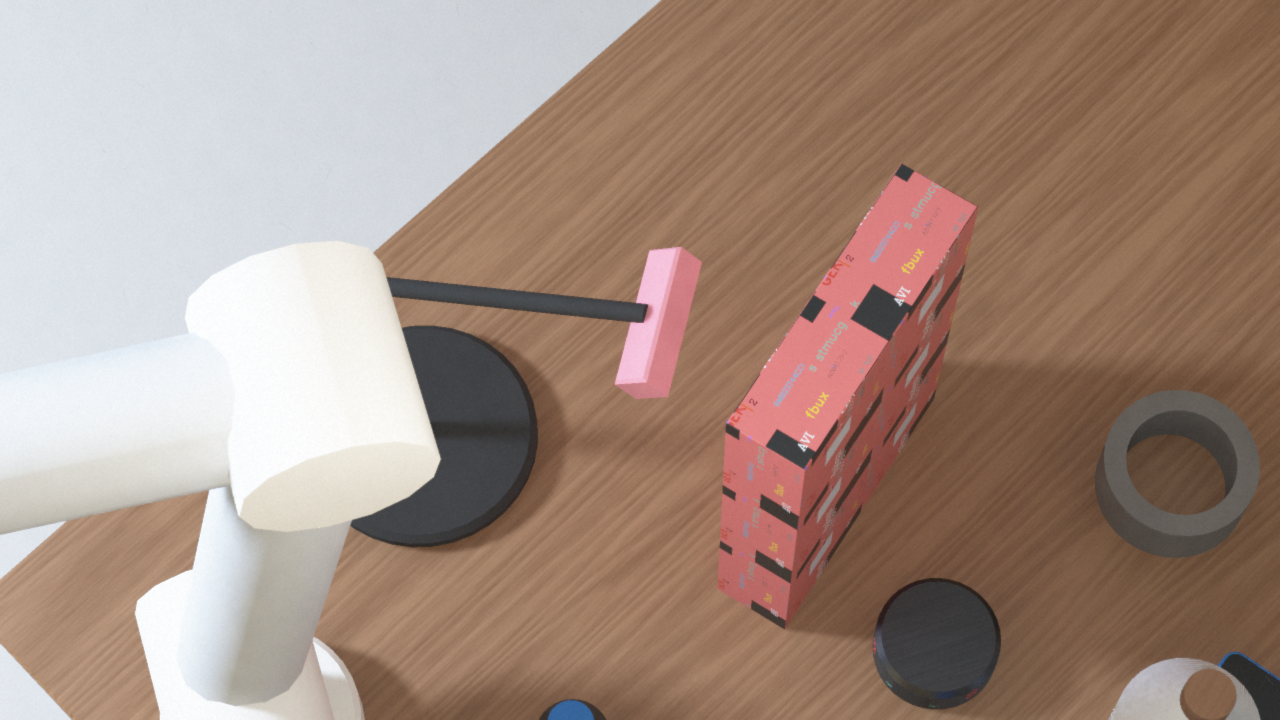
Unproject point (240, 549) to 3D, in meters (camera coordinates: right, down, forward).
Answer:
(-0.215, 0.102, 1.592)

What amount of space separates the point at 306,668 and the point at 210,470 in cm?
40.1

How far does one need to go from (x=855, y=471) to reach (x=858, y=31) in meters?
0.42

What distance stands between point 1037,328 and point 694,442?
260mm

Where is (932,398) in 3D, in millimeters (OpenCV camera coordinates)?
(206, 27, 2081)

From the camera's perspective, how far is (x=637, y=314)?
176.7 cm

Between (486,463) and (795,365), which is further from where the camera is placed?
(486,463)

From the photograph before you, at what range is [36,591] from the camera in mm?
2045

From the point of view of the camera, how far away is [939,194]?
1792mm

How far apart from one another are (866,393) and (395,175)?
1409mm

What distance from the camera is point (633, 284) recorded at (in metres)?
2.13

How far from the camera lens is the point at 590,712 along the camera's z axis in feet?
6.23

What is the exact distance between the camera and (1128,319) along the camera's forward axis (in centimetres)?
211.3

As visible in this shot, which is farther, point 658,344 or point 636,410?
point 636,410

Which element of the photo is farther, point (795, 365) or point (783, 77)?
point (783, 77)

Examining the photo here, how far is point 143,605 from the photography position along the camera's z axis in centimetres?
185.3

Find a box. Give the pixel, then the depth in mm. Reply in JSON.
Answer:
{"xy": [840, 395], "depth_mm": 1744}

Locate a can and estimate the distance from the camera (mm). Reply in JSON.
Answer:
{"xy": [936, 643], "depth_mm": 1989}

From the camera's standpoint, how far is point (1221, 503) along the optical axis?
79.13 inches
